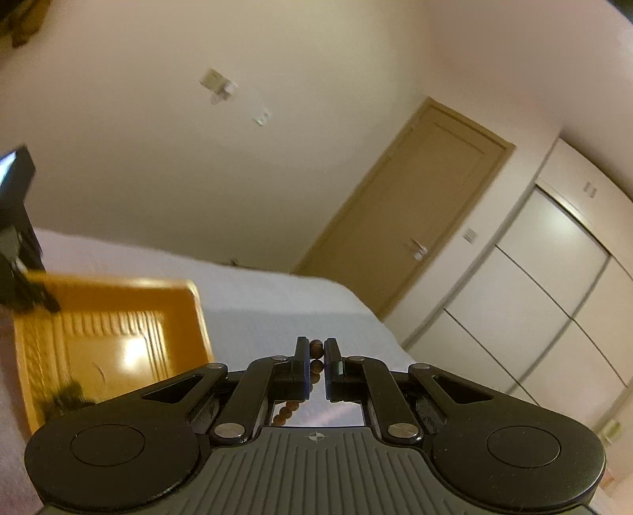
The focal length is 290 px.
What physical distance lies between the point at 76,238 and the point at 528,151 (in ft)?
9.225

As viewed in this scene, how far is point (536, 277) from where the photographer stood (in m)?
1.812

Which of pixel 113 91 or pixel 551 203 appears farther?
pixel 551 203

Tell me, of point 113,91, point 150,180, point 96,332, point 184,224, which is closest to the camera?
point 96,332

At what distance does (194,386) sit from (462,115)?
2.817 m

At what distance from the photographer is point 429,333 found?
7.080ft

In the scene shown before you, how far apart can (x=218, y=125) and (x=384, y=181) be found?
1.512 metres

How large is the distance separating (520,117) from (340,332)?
2.473 metres

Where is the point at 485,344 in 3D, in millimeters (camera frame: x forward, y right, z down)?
(1951, 1320, 548)

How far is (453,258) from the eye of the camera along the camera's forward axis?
6.893ft

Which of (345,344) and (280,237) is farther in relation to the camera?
(280,237)

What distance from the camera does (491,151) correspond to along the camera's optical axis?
1.987m

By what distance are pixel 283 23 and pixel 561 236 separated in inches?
95.17

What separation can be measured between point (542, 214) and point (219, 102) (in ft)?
7.892

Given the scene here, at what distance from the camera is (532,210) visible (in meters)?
1.860

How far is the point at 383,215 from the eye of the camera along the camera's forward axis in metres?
2.361

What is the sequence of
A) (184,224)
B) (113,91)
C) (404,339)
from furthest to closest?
1. (404,339)
2. (184,224)
3. (113,91)

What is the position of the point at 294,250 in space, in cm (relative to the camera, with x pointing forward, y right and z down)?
(254.1, -16.5, -19.8)

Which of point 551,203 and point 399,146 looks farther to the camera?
point 399,146

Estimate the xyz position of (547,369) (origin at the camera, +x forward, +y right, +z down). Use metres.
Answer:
(1.663, 1.809, 0.738)

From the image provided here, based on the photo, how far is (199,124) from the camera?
1260 mm

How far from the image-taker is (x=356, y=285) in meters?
2.424

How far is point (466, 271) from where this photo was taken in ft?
6.728
